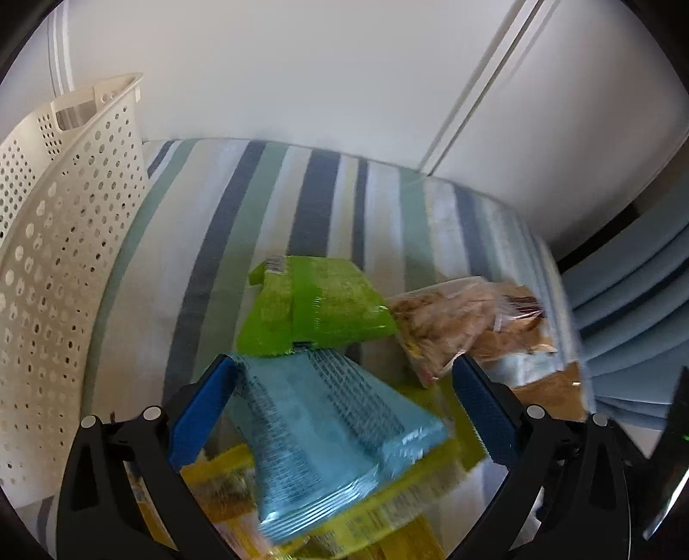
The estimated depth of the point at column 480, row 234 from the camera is 259 millimetres.
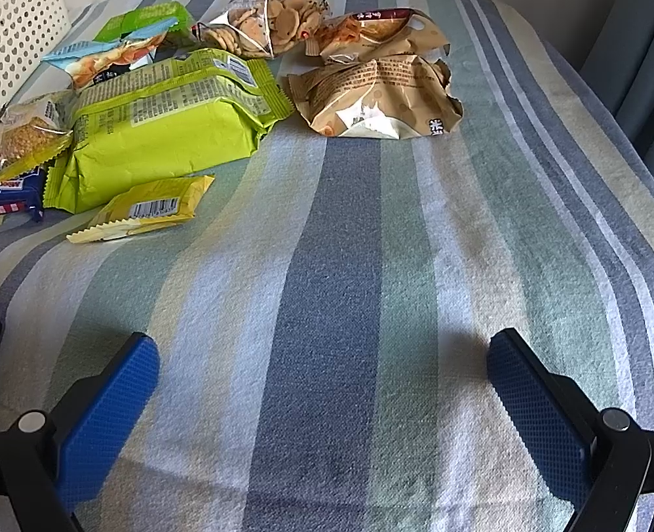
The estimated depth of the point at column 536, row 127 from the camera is 216 millimetres.
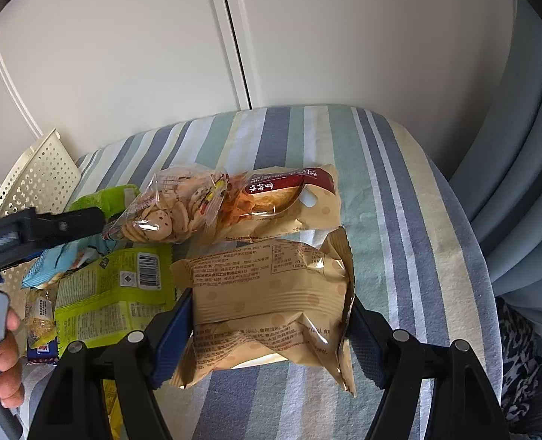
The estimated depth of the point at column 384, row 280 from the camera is 141 millimetres.
